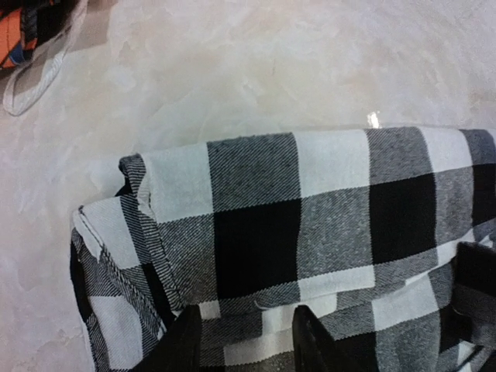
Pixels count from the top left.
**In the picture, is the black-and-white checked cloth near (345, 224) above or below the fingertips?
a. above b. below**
a. above

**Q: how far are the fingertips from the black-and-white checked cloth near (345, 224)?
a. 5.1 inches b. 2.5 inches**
b. 2.5 inches

